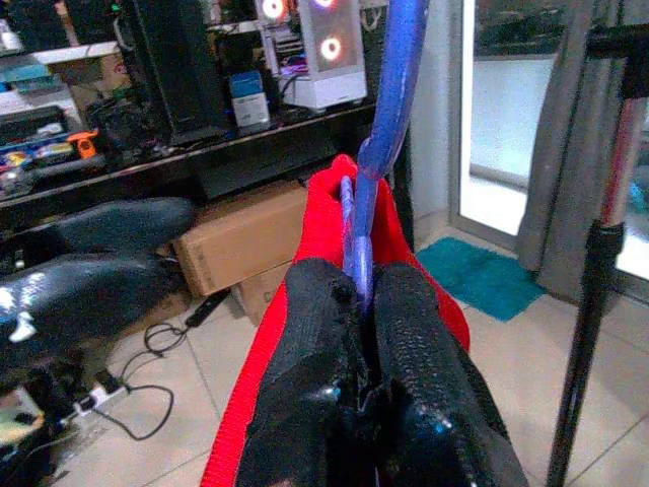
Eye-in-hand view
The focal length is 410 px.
- the purple stem near [390, 101] distance to camera: 0.073 m
- pixel [111, 406] distance to camera: 1.183 m
- pixel [45, 301] distance to camera: 0.114 m
- pixel [181, 146] distance to camera: 1.125 m
- pixel [69, 123] distance to camera: 1.390 m
- pixel [166, 74] distance to camera: 1.023 m
